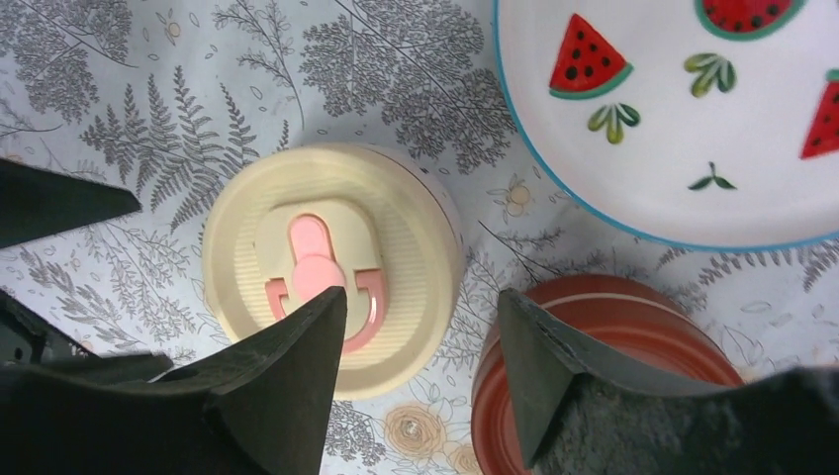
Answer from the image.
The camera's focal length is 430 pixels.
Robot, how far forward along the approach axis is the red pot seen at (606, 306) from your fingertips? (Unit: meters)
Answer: 0.011 meters
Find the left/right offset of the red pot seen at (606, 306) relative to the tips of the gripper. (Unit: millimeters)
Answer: 76 millimeters right
